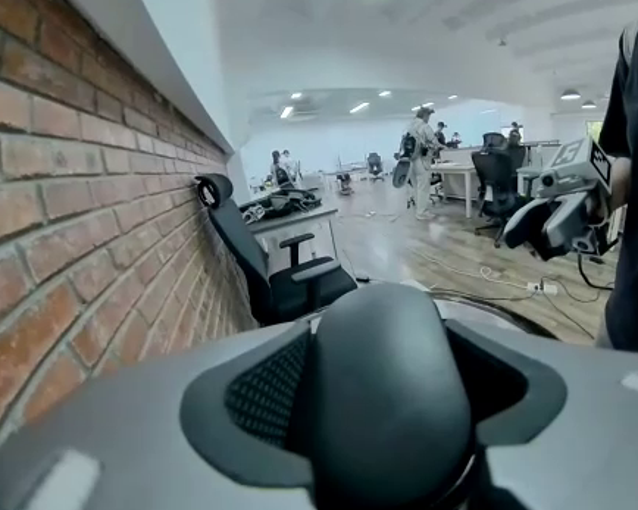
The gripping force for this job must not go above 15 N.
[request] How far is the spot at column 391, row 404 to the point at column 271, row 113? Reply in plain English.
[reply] Just about 586 cm.
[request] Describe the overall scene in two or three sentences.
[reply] This is a wide-angle view of a bright, open office or workshop with a wooden floor, desks, dark office chairs and several people in the background. A brick wall runs along the left, and cables lie on the floor to the right. A large dark rounded object fills the lower centre, and someone at the right edge holds a grey and black device.
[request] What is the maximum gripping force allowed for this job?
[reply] The maximum gripping force allowed is 15 N.
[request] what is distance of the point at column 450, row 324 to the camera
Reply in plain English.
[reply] Close to 9 cm.
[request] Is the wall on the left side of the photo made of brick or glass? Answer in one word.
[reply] Brick
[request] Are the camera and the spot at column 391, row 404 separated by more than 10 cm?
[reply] No.
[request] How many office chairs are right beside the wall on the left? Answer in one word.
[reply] One
